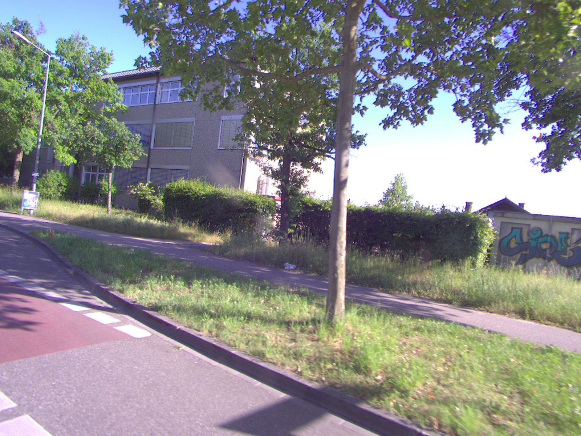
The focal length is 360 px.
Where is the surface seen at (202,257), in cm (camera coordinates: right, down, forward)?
(-271, 118, 1114)

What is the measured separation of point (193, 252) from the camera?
12.2 metres

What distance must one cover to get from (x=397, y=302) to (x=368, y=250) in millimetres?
7702

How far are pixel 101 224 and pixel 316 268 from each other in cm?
1085

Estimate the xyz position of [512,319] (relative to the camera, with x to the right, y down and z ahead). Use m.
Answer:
(4.49, 1.98, 6.99)

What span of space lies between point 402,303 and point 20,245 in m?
10.8

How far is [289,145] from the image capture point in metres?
13.6

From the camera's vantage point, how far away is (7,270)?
23.5ft

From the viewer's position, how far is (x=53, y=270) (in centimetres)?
778

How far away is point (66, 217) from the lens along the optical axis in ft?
59.0

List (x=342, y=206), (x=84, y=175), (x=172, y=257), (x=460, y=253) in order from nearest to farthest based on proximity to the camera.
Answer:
1. (x=342, y=206)
2. (x=172, y=257)
3. (x=460, y=253)
4. (x=84, y=175)

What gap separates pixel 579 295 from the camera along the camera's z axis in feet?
29.5

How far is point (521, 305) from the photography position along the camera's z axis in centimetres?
778

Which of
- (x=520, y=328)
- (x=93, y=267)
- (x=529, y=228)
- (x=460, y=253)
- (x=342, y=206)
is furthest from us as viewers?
(x=529, y=228)

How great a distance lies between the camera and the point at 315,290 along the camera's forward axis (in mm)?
7787

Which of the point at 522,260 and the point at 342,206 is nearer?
the point at 342,206

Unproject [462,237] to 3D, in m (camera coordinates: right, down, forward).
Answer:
(6.23, 0.67, 12.70)

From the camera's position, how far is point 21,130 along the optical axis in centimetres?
2696

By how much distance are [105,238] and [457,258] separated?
42.8 ft

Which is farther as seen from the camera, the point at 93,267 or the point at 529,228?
the point at 529,228

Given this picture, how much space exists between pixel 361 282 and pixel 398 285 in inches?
38.9

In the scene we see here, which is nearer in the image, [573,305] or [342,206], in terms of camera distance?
[342,206]

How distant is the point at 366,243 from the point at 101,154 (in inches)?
571
